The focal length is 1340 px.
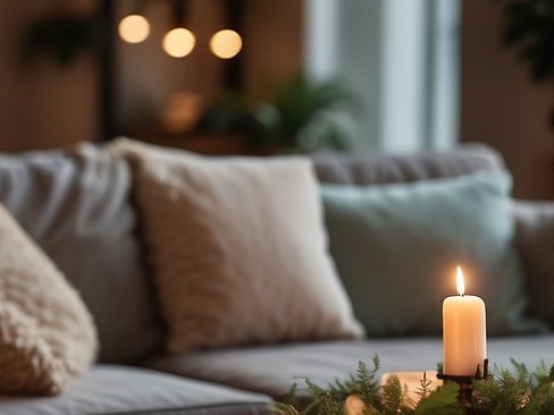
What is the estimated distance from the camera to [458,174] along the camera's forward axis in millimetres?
3587

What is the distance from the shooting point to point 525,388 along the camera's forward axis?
165 cm

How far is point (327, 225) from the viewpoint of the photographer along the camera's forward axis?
3254 millimetres

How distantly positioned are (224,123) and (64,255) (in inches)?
107

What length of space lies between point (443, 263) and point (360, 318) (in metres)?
0.24

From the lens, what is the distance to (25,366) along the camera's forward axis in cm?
229

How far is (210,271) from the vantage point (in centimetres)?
291

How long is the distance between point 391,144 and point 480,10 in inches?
29.2

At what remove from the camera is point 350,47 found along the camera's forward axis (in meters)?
5.77

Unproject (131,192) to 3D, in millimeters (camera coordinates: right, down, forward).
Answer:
(-333, -35, 3041)

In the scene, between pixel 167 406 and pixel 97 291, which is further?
pixel 97 291

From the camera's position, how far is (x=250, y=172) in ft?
10.2

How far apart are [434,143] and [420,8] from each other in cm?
58

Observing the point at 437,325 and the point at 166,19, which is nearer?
the point at 437,325

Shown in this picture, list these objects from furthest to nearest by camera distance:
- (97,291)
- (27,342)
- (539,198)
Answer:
(539,198)
(97,291)
(27,342)

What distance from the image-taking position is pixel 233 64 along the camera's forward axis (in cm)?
611

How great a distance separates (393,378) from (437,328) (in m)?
1.63

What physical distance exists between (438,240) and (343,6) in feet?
8.95

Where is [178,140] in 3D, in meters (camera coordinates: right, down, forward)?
(-0.42, -0.29, 5.71)

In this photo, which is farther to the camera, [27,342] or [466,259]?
[466,259]

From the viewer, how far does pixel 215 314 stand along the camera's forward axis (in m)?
2.88

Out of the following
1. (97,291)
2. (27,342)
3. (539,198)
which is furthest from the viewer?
(539,198)

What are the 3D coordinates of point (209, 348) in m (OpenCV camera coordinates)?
(-0.15, 0.31, 2.91)
